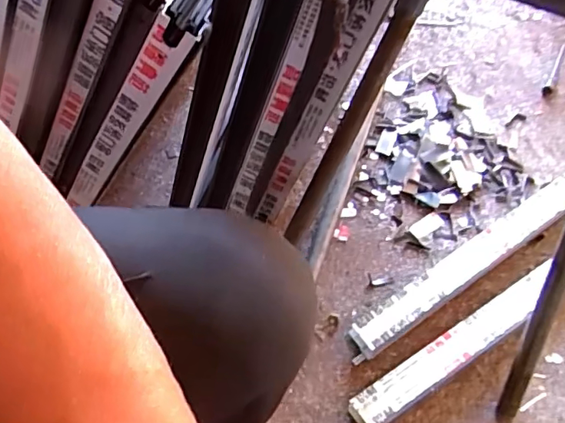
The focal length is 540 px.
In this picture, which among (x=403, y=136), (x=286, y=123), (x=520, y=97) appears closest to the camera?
(x=286, y=123)

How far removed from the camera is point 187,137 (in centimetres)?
48.4

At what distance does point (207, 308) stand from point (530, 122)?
0.840 metres

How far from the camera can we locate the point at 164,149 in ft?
2.693

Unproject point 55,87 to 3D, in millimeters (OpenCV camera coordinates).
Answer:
(-235, -129, 549)

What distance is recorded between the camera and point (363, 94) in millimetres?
612

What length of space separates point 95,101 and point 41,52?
0.071 meters

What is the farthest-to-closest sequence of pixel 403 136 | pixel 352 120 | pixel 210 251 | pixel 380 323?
pixel 403 136 > pixel 380 323 > pixel 352 120 > pixel 210 251

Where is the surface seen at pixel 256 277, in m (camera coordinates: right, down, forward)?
(-0.014, 0.035, 0.284)

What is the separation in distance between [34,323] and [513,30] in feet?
3.529

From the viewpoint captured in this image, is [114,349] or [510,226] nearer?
[114,349]

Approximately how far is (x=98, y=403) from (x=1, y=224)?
0.079 meters

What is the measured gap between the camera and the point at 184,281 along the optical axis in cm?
27.6

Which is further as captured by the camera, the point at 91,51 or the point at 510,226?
the point at 510,226

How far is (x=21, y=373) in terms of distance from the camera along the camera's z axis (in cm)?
19.8

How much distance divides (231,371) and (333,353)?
469 mm

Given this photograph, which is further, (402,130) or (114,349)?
(402,130)

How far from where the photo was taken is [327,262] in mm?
781

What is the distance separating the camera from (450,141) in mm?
887

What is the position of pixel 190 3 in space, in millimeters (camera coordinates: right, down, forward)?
(-66, -149, 386)

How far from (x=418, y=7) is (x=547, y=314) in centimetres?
38.7

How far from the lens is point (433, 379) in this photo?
68.6cm

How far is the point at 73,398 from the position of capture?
0.204 metres
